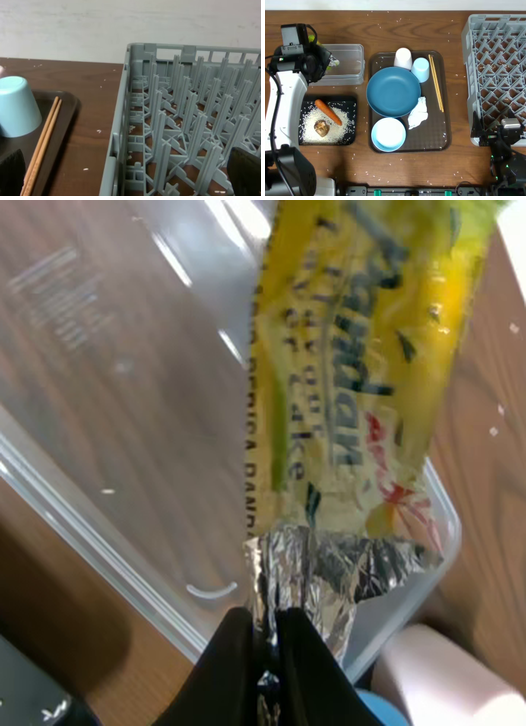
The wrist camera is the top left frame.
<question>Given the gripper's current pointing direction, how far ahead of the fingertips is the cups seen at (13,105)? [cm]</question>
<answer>19.7 centimetres.</answer>
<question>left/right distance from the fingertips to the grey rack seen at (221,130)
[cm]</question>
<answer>Right 15.8 centimetres.</answer>
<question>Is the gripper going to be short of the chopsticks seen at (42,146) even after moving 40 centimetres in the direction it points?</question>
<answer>No.</answer>
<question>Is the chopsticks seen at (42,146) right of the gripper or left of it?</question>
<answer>Left.</answer>
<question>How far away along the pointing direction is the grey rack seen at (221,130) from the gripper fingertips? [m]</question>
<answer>0.207 metres.</answer>
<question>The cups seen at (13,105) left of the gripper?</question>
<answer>Yes.</answer>
